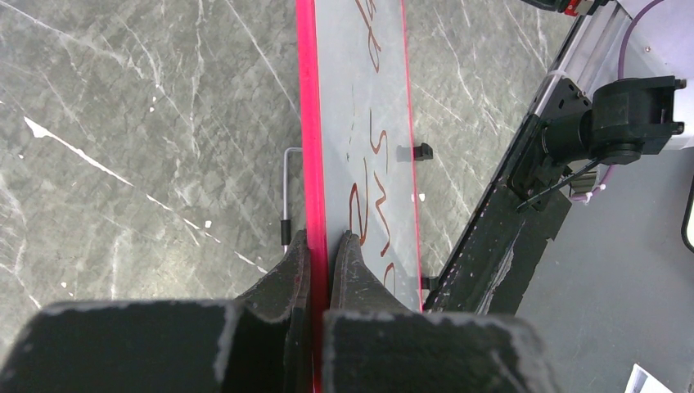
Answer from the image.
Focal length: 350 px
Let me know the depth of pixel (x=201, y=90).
34.9 cm
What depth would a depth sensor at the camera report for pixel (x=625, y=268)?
54.5 cm
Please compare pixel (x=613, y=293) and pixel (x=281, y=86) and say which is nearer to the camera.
pixel (x=281, y=86)
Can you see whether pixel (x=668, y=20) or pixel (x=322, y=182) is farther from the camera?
pixel (x=668, y=20)
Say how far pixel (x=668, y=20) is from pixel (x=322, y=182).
81.0 cm
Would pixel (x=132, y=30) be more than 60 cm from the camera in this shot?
no
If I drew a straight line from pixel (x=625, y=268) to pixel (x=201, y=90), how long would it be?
64.8 cm
